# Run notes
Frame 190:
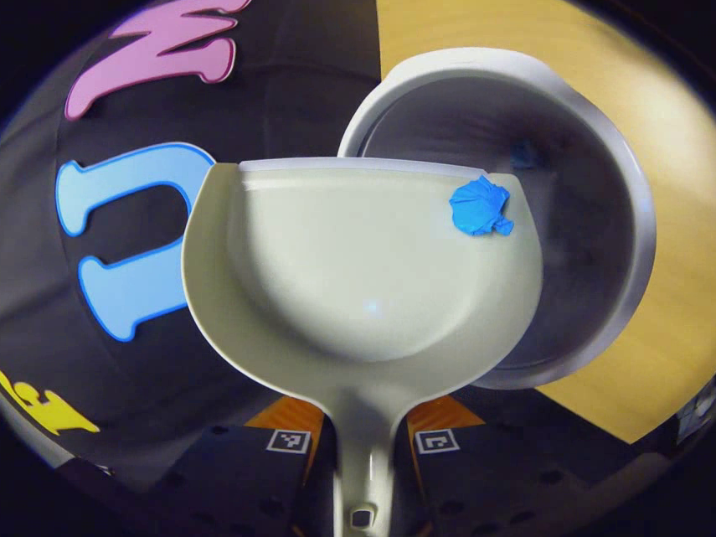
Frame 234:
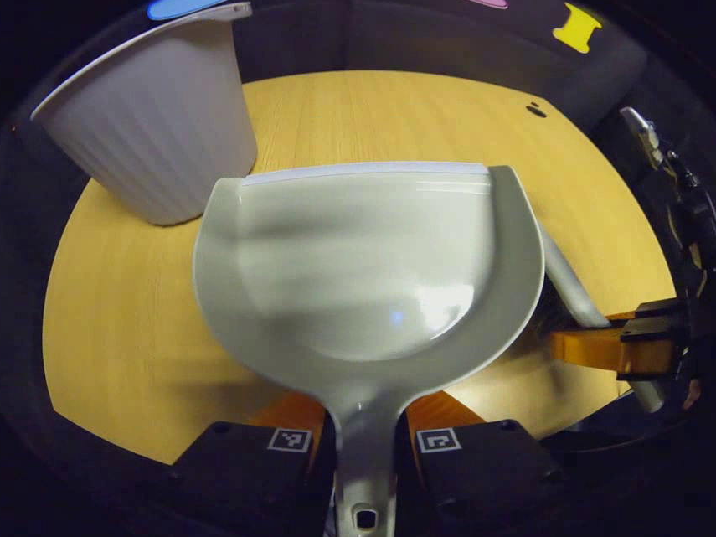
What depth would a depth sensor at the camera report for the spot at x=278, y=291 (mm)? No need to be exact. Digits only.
140
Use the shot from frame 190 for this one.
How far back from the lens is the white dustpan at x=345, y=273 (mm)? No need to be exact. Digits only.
140
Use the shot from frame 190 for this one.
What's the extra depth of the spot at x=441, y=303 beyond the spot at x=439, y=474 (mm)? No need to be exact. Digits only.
89
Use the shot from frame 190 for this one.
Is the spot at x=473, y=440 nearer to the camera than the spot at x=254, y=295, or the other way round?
spot at x=473, y=440
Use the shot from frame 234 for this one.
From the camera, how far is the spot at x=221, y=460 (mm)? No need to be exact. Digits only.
52
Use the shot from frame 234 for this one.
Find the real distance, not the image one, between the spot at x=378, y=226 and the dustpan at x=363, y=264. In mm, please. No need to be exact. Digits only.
25
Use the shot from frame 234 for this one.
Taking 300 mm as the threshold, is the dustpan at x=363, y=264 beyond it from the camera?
Nope
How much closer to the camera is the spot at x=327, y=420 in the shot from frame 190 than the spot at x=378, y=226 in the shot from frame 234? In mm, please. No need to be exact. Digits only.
52
